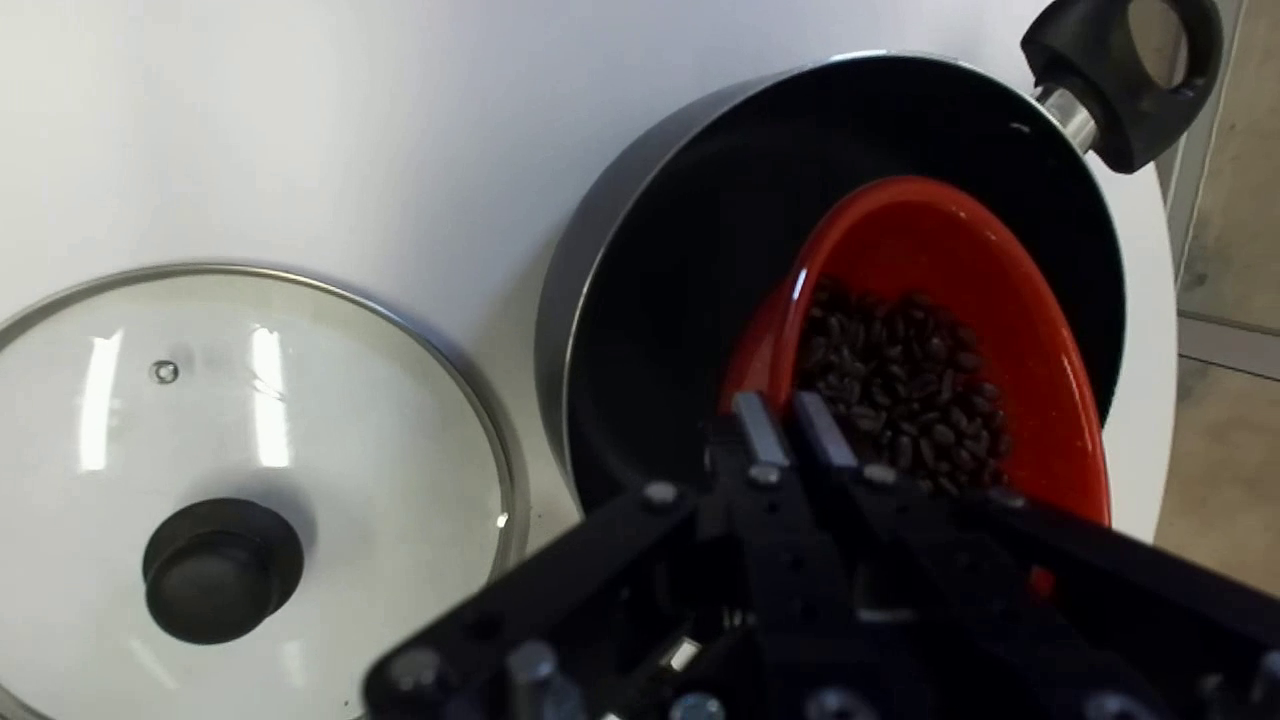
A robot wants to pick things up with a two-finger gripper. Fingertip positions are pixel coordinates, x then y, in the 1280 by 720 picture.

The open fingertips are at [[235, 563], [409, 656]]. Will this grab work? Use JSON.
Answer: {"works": false, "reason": "finger_hits_object"}

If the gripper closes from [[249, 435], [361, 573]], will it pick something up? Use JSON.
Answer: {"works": false, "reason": "slips"}

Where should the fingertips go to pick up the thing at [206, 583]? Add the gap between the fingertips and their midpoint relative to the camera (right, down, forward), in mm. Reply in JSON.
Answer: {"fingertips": [[127, 520], [325, 580]], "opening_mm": 80, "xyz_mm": [-172, 81, 310]}

